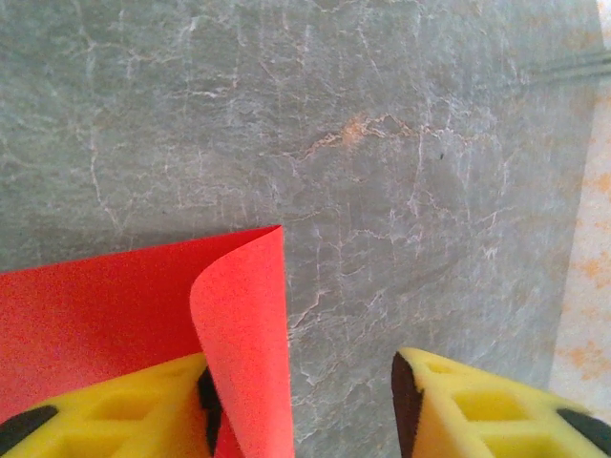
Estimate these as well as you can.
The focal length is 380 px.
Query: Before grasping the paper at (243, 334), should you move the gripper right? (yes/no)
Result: No.
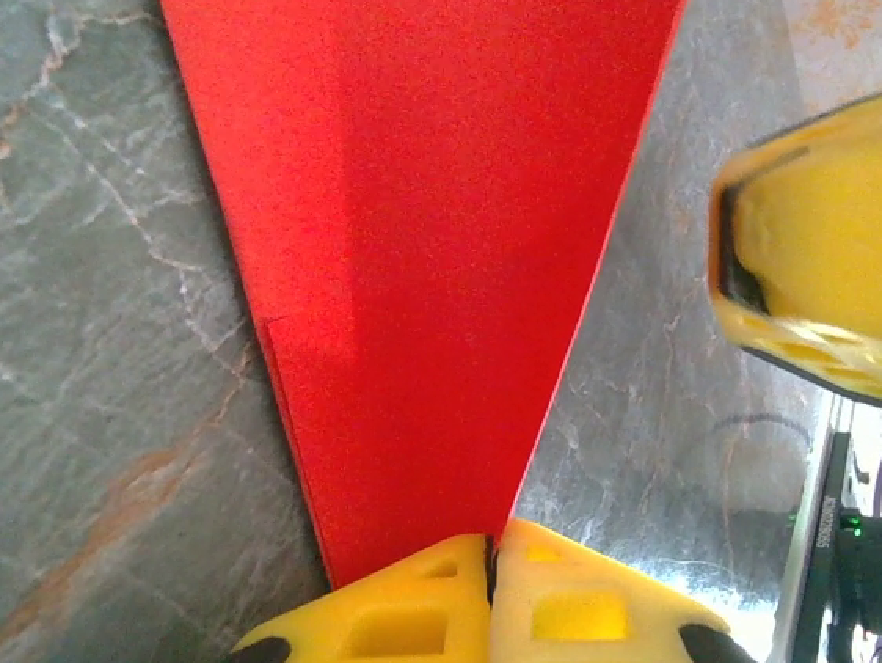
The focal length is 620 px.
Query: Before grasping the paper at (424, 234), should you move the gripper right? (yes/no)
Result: No.
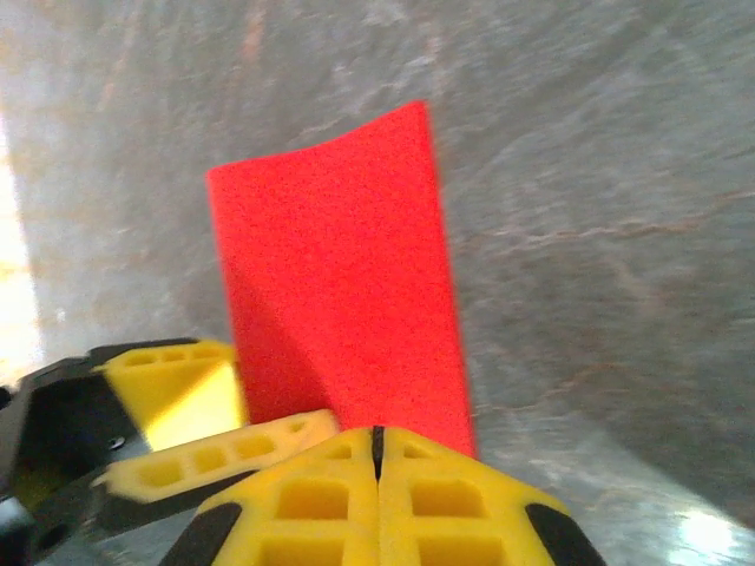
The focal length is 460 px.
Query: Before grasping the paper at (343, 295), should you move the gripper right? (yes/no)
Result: No.
